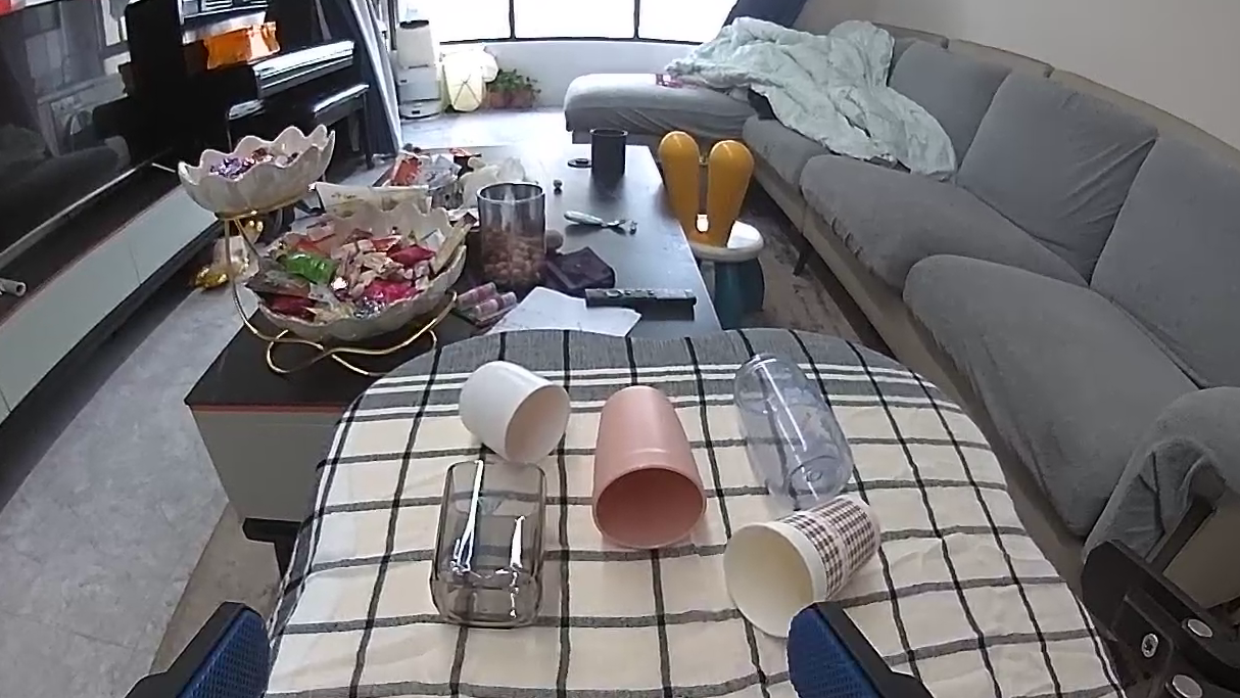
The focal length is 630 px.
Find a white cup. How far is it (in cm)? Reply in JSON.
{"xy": [515, 411], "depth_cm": 45.0}
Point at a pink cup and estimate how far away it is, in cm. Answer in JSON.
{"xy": [663, 499], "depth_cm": 42.3}
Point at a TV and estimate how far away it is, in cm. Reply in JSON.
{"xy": [44, 64], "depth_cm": 139.4}
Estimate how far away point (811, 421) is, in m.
0.427
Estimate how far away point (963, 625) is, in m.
0.345
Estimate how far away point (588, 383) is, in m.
0.572
